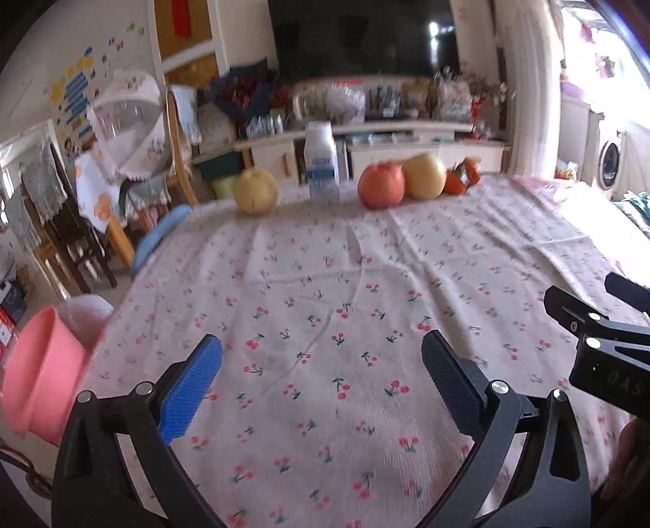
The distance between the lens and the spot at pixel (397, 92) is 127.4 centimetres.
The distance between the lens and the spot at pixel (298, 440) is 14.0 centimetres.
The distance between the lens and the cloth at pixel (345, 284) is 25.8 centimetres.
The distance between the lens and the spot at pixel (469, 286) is 22.7 centimetres.
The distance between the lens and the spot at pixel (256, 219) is 40.8 centimetres.
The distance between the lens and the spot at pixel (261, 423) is 15.2 centimetres.
